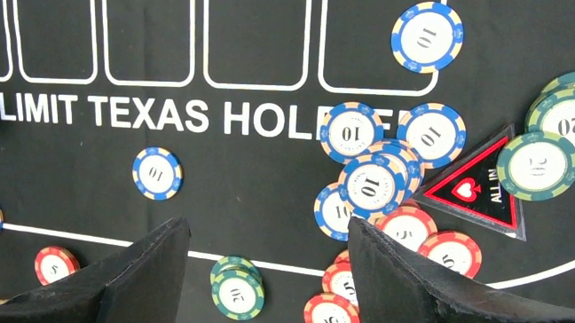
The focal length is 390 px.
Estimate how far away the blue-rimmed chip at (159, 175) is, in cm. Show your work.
Actual span ~ 4.0 cm
Edge pixels: (138, 154), (176, 192)
Span in pixels = sqrt((176 - 138)**2 + (192 - 154)**2) = 54 px
Distance = focal length * actual span / span in pixels = 390 * 4.0 / 54 = 28.9 cm
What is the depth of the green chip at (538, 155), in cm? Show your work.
Actual span ~ 3.9 cm
Edge pixels: (538, 131), (538, 200)
Span in pixels = 200 - 131 = 69 px
Distance = focal length * actual span / span in pixels = 390 * 3.9 / 69 = 22.0 cm
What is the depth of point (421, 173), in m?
0.234
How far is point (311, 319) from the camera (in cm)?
27.5
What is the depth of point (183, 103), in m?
0.272
